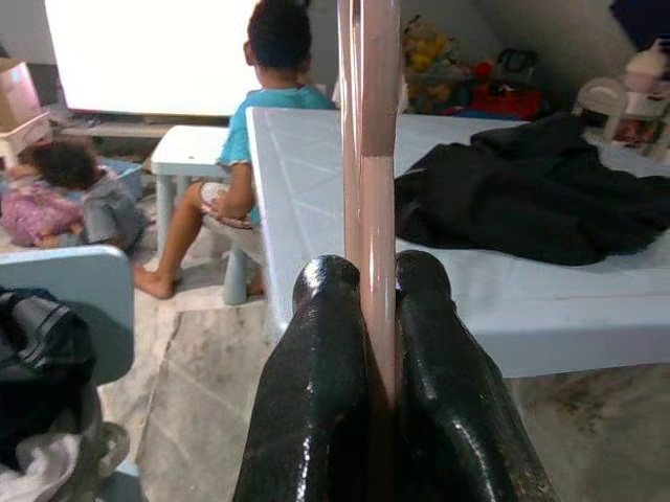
In this photo, does pixel (526, 155) lie less than 40 inches from the point the shot was taken from? Write 1 for yes and 0 for no. -> 1
Which sits closer to the camera, pixel (31, 373) or the bar at (374, 157), in this frame? -> The bar at (374, 157).
which of pixel (429, 309) and pixel (164, 158) does the camera see from farther away -> Pixel (164, 158).
So how far away from us is pixel (188, 418) in this picture? Say it as you would aloud. -> Forty-one inches.
Pick the nearer of pixel (383, 51) and pixel (481, 173). -> Pixel (383, 51).
